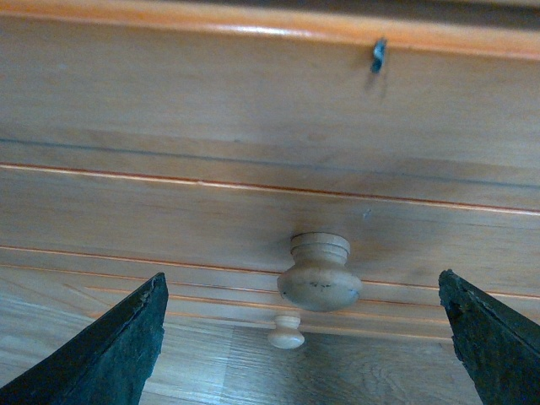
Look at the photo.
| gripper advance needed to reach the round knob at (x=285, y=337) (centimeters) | 8.2 |
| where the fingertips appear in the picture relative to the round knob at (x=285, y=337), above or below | above |
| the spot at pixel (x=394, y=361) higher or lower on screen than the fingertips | lower |
